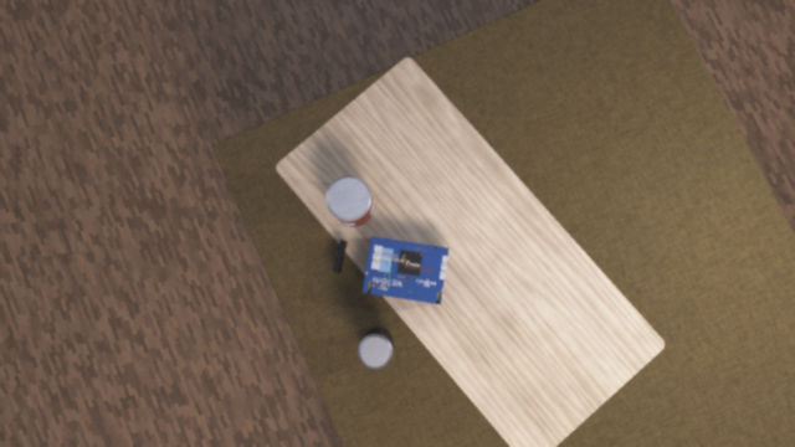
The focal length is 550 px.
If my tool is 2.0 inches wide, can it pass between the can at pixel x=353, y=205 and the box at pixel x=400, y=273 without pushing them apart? no
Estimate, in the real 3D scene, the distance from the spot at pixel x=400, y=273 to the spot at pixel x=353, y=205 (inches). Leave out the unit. 5.6
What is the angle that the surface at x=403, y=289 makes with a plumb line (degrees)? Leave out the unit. 90
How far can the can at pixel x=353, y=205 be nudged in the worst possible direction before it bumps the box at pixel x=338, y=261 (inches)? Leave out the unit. 1.1
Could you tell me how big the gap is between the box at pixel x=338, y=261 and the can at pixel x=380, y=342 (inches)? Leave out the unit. 4.4
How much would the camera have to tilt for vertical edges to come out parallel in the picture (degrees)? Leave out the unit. 84
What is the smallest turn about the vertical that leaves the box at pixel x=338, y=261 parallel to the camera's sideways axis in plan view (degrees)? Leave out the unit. 77
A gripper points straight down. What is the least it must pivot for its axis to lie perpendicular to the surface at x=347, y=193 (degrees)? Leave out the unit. 0
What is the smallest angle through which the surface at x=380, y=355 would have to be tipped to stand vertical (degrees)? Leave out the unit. 89
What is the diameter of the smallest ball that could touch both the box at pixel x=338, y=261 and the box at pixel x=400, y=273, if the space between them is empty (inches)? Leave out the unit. 1.7
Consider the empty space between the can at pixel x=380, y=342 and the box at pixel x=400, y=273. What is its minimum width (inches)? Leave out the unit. 2.2
